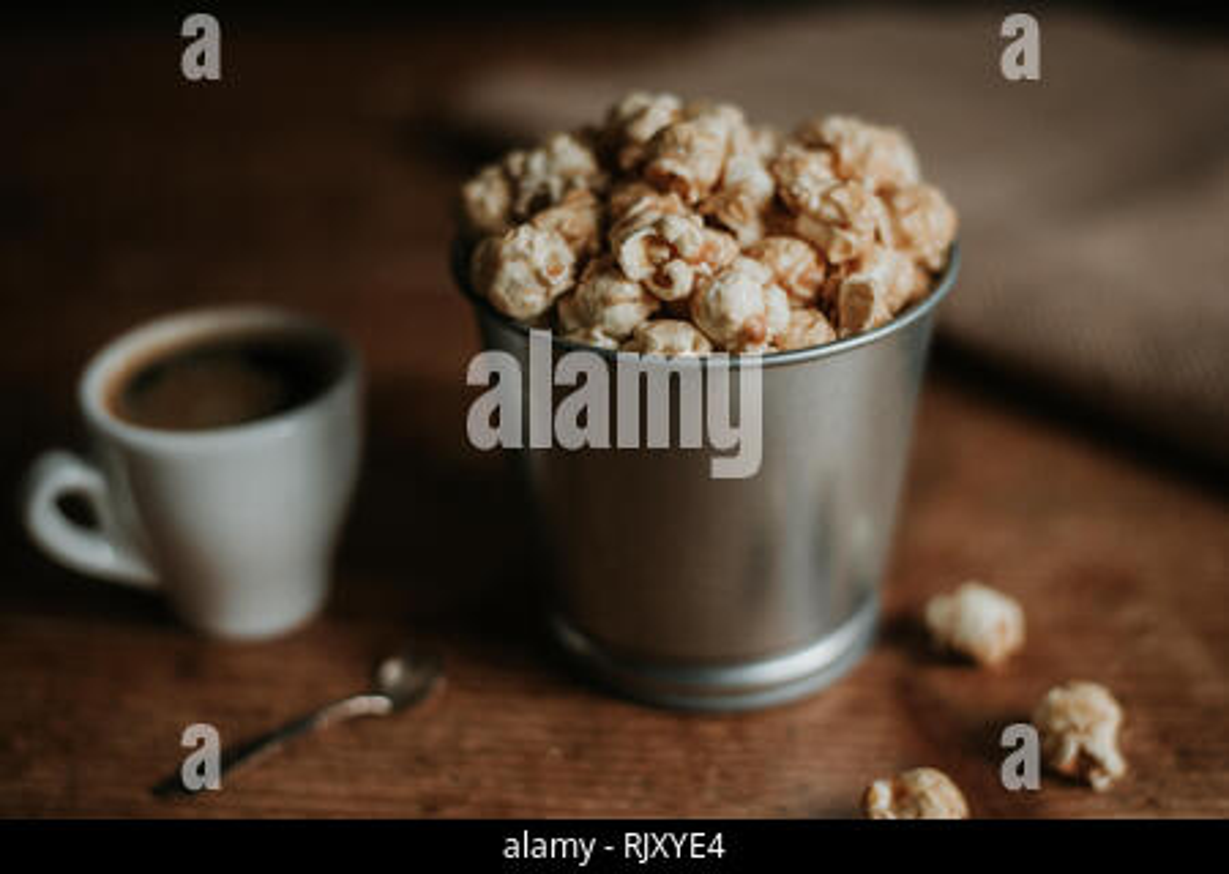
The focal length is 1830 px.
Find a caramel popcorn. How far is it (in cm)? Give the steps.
Pixel: (708, 230)
Edge pixels: (468, 230), (954, 230)
Span in pixels = 954 - 468 = 486 px
Physical span ≈ 11.0 cm
Distance = focal length × physical span / span in pixels = 1830 × 11.0 / 486 = 41.4 cm
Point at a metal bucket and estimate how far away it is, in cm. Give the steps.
Pixel: (736, 539)
Edge pixels: (561, 643), (954, 277)
Span in pixels = √((954 - 561)² + (643 - 277)²) = 537 px
Physical span ≈ 12.7 cm
Distance = focal length × physical span / span in pixels = 1830 × 12.7 / 537 = 43.3 cm
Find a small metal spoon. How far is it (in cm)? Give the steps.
Pixel: (378, 700)
Edge pixels: (154, 793), (441, 662)
Span in pixels = √((441 - 154)² + (793 - 662)²) = 315 px
Physical span ≈ 7.9 cm
Distance = focal length × physical span / span in pixels = 1830 × 7.9 / 315 = 45.9 cm
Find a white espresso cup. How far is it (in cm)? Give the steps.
Pixel: (208, 484)
Edge pixels: (31, 536), (361, 438)
Span in pixels = √((361 - 31)² + (536 - 438)²) = 344 px
Physical span ≈ 8.7 cm
Distance = focal length × physical span / span in pixels = 1830 × 8.7 / 344 = 46.3 cm
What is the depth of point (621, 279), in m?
0.402
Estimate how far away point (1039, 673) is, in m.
0.457
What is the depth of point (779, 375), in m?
0.397
